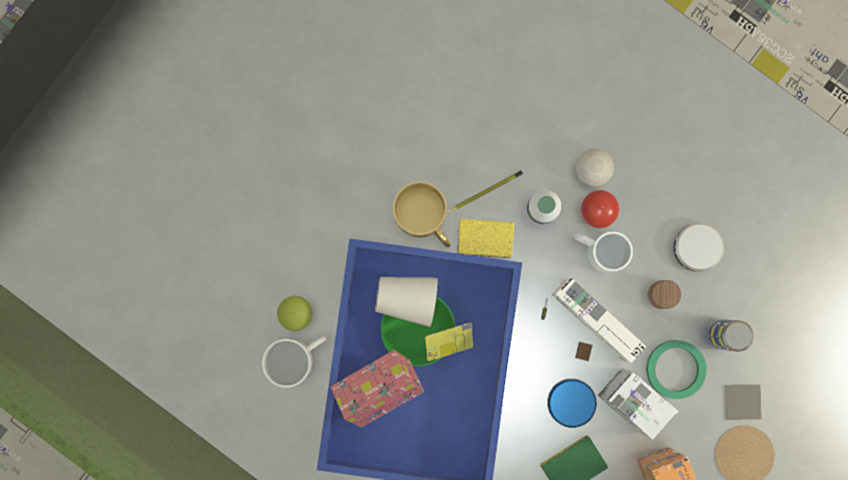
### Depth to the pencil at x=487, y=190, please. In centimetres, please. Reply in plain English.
It's roughly 279 cm from the lens.

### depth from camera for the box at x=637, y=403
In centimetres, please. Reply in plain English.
262 cm or so.

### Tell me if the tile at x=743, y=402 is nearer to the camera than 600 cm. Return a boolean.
True

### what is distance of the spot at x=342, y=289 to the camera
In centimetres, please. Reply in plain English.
272 cm from the camera.

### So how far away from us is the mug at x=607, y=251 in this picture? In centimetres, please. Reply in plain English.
279 cm, roughly.

